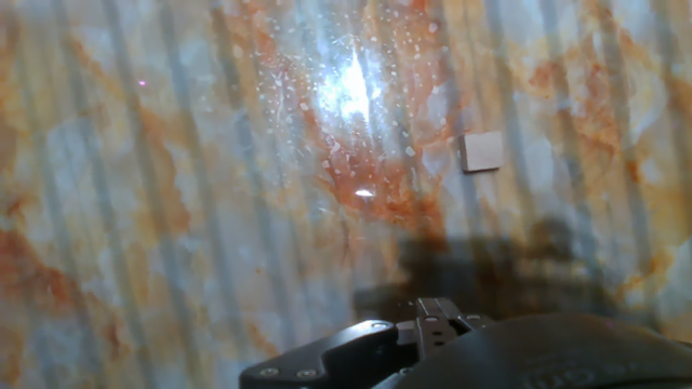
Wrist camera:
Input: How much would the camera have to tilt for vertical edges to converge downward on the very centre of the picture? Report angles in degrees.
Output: 5
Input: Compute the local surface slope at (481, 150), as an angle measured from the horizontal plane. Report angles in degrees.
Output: 1
